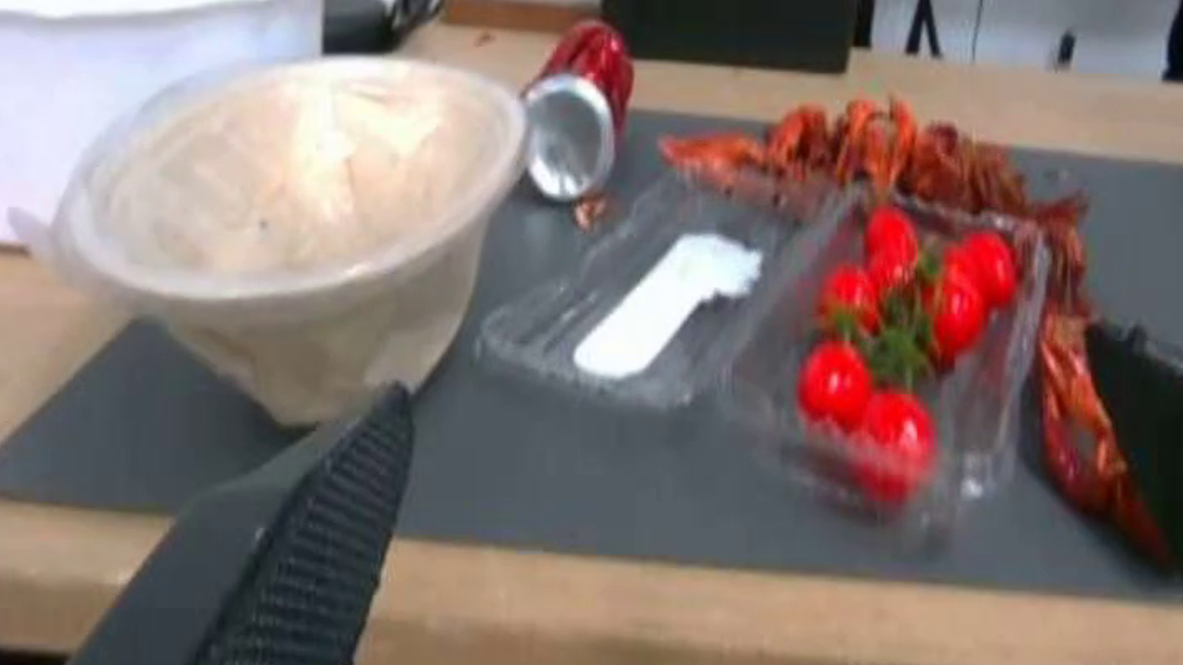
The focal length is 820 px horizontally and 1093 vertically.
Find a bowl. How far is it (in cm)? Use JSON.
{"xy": [284, 208], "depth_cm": 36.1}
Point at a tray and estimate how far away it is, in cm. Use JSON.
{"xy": [894, 345], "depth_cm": 33.3}
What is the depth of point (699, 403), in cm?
32.6
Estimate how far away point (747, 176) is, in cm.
47.8
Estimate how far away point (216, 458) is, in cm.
29.1
